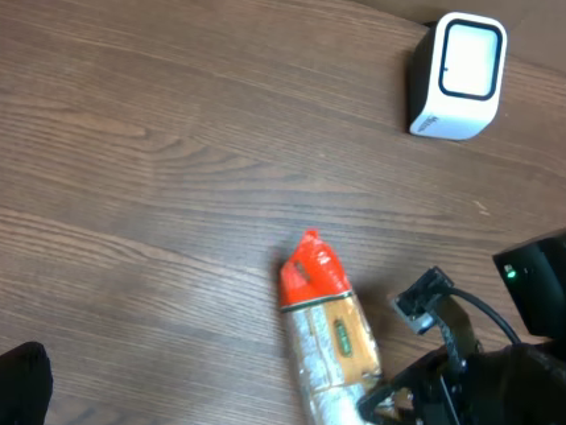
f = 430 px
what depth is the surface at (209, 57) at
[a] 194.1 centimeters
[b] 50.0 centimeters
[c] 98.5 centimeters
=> b
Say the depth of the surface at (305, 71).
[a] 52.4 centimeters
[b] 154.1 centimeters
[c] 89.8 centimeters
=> a
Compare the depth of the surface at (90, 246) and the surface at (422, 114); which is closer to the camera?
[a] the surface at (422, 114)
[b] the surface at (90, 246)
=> b
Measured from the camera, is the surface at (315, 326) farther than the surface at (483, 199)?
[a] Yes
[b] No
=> b
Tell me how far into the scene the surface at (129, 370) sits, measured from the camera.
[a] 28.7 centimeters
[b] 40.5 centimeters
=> b
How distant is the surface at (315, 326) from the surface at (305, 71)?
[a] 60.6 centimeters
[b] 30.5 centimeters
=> b
